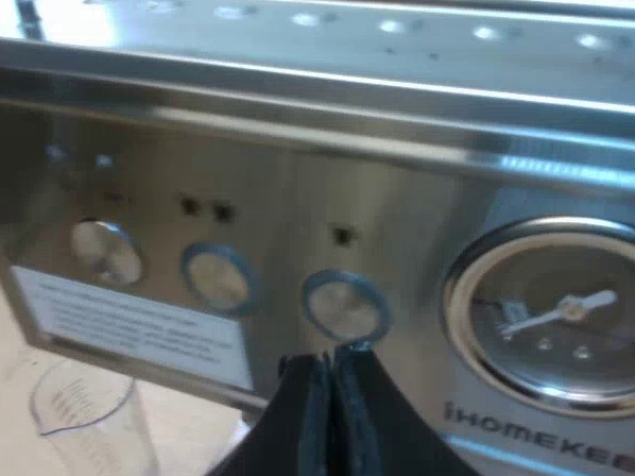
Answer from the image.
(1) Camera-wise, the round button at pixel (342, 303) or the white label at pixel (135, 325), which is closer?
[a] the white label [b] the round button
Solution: b
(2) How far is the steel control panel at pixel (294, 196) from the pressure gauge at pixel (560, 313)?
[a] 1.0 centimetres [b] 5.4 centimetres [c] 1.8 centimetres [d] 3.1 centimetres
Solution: b
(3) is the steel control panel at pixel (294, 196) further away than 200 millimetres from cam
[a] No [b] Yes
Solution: a
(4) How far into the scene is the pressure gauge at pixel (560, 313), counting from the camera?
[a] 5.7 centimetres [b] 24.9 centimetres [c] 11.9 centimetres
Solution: c
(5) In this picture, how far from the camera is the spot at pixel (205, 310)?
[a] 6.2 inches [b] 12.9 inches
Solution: a
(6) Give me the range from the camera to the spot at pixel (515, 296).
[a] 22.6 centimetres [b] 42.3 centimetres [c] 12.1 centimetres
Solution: c
